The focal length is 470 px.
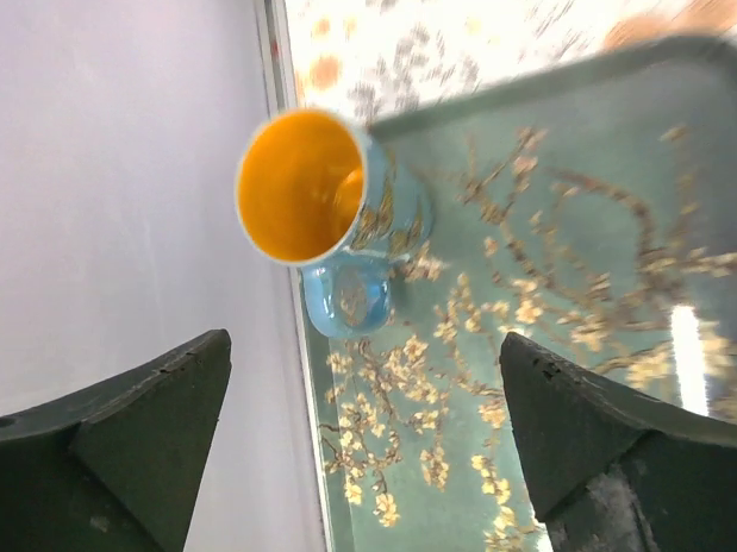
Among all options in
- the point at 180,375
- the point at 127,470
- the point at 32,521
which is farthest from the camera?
the point at 180,375

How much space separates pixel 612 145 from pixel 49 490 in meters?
0.320

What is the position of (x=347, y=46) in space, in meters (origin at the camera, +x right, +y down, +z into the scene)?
(-0.017, -0.183, 0.371)

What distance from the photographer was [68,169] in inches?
9.76

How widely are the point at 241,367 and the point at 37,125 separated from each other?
194mm

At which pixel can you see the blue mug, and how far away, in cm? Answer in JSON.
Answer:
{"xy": [331, 207], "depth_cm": 34.5}

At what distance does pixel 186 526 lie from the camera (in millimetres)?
114

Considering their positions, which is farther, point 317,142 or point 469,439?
point 469,439

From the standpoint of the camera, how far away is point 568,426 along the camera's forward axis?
98mm

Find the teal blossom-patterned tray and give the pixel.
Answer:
(559,346)

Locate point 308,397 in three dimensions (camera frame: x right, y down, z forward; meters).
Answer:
(-0.048, 0.098, 0.372)

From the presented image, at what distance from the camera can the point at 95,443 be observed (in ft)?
0.249

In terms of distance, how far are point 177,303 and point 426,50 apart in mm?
253

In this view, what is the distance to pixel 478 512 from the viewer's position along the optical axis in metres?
0.320

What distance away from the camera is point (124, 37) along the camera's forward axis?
29.5 cm

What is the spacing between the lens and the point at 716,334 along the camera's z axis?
0.266 m

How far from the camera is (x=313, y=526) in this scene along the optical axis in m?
0.372

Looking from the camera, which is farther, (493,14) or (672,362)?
(493,14)

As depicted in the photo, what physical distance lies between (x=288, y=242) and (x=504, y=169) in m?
0.154

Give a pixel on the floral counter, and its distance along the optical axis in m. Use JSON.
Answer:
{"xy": [462, 41], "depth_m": 0.333}
